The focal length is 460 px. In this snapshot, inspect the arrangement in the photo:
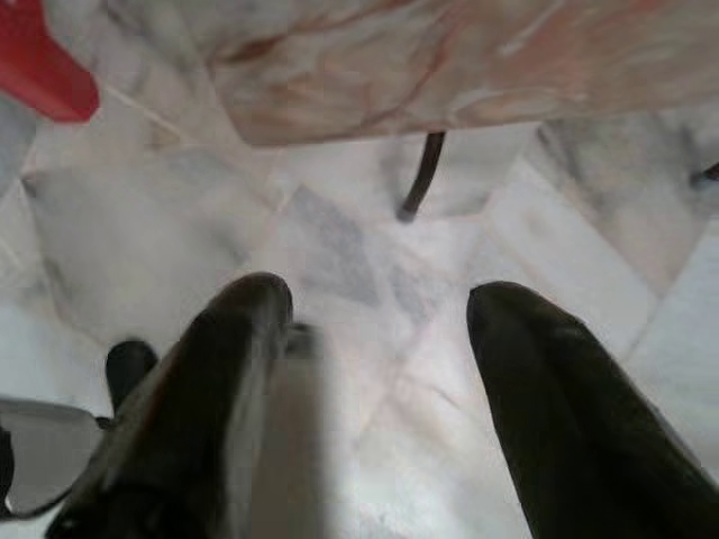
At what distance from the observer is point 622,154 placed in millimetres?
707

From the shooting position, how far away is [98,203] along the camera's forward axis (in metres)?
0.632

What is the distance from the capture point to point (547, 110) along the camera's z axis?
38.2cm

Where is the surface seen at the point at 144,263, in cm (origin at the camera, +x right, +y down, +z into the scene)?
(-30.2, -0.4, 63.5)

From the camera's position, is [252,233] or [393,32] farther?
[252,233]

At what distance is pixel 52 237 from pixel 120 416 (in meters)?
0.688

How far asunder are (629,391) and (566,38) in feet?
0.889

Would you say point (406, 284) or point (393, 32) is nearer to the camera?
point (393, 32)

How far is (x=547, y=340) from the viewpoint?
7.1 cm

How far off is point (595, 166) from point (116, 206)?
719mm

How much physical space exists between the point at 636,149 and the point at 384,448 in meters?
0.606

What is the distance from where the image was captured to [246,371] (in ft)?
0.216

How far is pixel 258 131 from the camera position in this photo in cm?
34.4

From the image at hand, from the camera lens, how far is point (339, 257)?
66.1cm

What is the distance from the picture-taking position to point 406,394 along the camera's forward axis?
66.7 cm

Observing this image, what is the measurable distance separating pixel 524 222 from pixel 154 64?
0.590 metres

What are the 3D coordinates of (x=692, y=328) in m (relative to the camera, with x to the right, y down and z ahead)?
(0.530, 0.098, 0.713)

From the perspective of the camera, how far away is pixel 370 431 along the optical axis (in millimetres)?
662

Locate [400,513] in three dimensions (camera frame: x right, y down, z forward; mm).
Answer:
(62, 365, 665)

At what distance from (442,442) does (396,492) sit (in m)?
0.099
